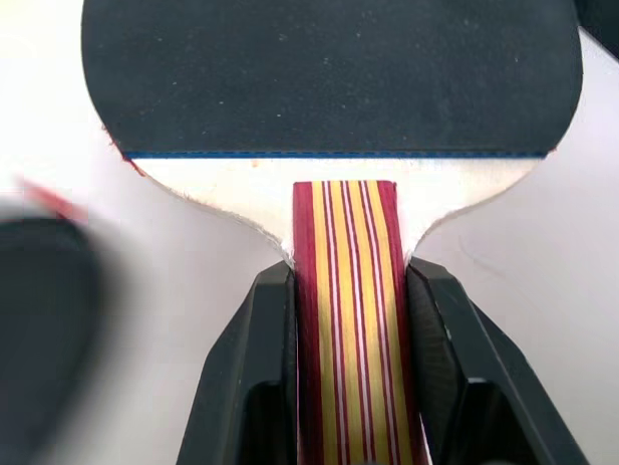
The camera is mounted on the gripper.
Q1. Nearer to camera: the spot at pixel (376, 461), or the spot at pixel (175, 188)? Answer in a sentence.
A1. Checking the spot at pixel (376, 461) against the spot at pixel (175, 188), the one with less depth is the spot at pixel (376, 461).

Q2. Nearer to camera: the spot at pixel (350, 255), or the spot at pixel (553, 67)? Answer in a sentence.
A2. Checking the spot at pixel (350, 255) against the spot at pixel (553, 67), the one with less depth is the spot at pixel (350, 255).

Q3. How far are the spot at pixel (376, 461) and the spot at pixel (133, 40) from each other, in inches? Answer in a sentence.
A3. A string stretched from the spot at pixel (376, 461) to the spot at pixel (133, 40) would measure 4.6 inches.

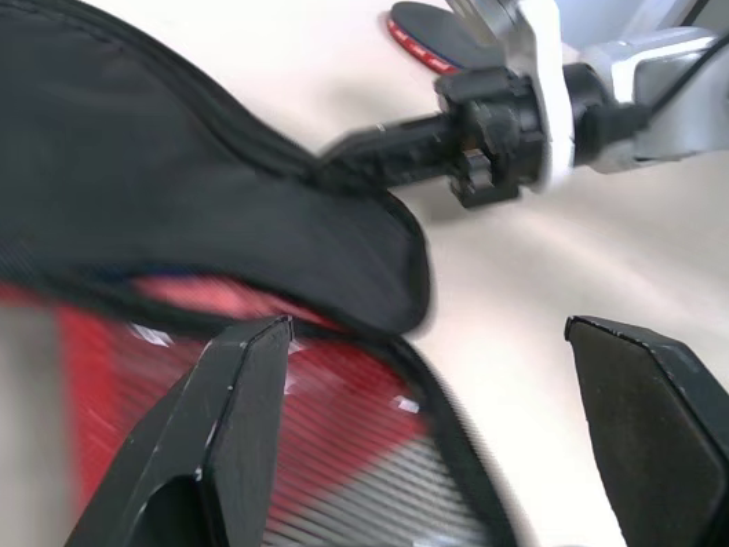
Q4. Nearer to camera: the spot at pixel (635, 145), or the spot at pixel (458, 522)? Answer in a sentence.
A4. Checking the spot at pixel (635, 145) against the spot at pixel (458, 522), the one with less depth is the spot at pixel (458, 522).

Q5. Nearer to camera: the spot at pixel (363, 429), or the spot at pixel (426, 332)? Answer in a sentence.
A5. Checking the spot at pixel (363, 429) against the spot at pixel (426, 332), the one with less depth is the spot at pixel (363, 429).

Q6. How far are the spot at pixel (458, 522) and the spot at pixel (426, 332) from each other, in inches? Answer in a sentence.
A6. A string stretched from the spot at pixel (458, 522) to the spot at pixel (426, 332) would measure 3.3 inches.

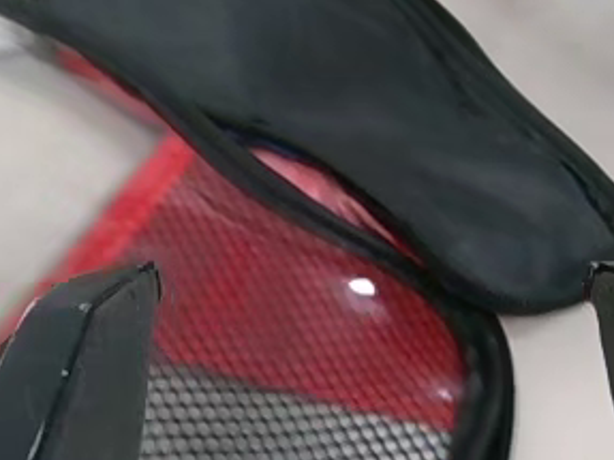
Q7. Nearer to camera: the spot at pixel (343, 315), or the spot at pixel (574, 114)? Answer in a sentence.
A7. Checking the spot at pixel (343, 315) against the spot at pixel (574, 114), the one with less depth is the spot at pixel (343, 315).

Q8. Nearer to camera: the spot at pixel (52, 33), or the spot at pixel (257, 16)? Answer in a sentence.
A8. Checking the spot at pixel (52, 33) against the spot at pixel (257, 16), the one with less depth is the spot at pixel (52, 33).

Q9. How far are the spot at pixel (257, 16) and the spot at pixel (52, 33) from each other, in inches? Answer in a sentence.
A9. A string stretched from the spot at pixel (257, 16) to the spot at pixel (52, 33) would measure 3.5 inches.

